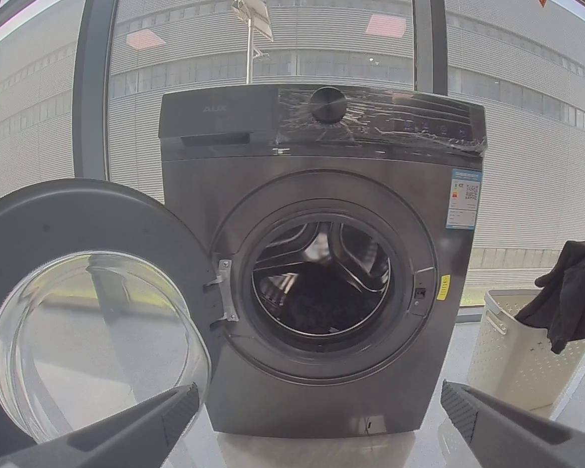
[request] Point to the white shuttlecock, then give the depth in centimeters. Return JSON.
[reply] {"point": null, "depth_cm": null}
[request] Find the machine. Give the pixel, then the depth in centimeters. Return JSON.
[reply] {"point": [325, 264], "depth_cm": 65.9}
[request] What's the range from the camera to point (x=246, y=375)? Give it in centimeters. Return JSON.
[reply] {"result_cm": 54.0}
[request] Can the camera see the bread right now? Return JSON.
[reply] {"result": false}
